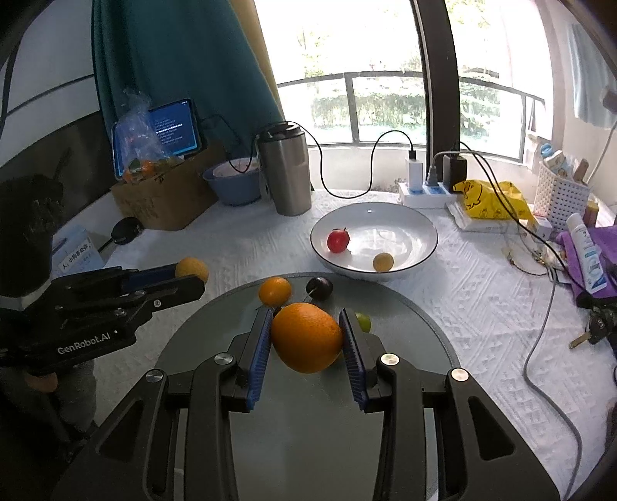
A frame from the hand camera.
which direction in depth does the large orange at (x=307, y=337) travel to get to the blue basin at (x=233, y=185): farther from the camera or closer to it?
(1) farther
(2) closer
(1)
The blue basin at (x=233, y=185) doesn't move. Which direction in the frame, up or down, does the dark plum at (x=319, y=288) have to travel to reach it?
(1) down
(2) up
(2)
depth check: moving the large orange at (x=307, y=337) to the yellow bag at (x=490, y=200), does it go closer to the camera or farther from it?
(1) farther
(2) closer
(1)
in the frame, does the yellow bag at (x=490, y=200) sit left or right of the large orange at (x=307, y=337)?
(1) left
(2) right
(2)
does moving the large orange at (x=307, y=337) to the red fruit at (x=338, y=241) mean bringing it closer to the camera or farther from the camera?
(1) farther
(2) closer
(1)
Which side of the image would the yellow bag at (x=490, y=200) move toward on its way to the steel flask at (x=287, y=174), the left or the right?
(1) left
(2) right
(1)
